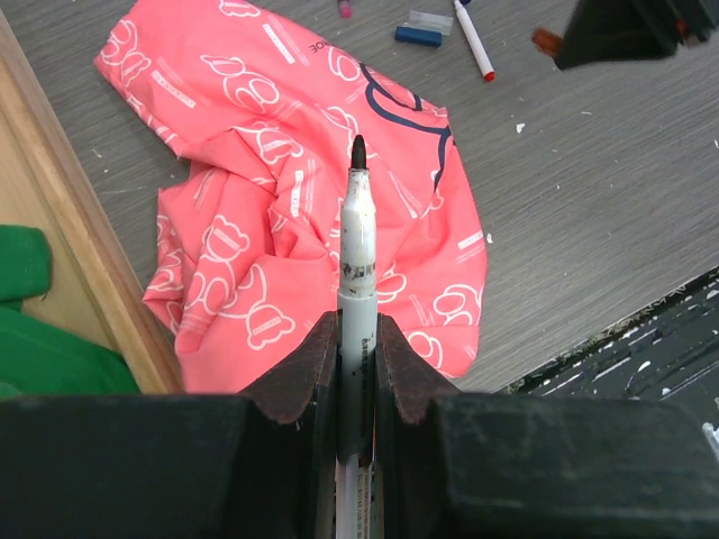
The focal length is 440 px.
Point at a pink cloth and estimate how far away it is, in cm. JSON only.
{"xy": [245, 92], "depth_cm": 32.1}
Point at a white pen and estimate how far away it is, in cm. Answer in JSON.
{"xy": [357, 213], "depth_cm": 9.7}
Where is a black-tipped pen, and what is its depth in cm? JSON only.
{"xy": [361, 160], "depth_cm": 9.6}
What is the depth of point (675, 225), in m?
0.39
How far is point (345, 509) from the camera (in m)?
0.12
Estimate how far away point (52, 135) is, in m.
0.34
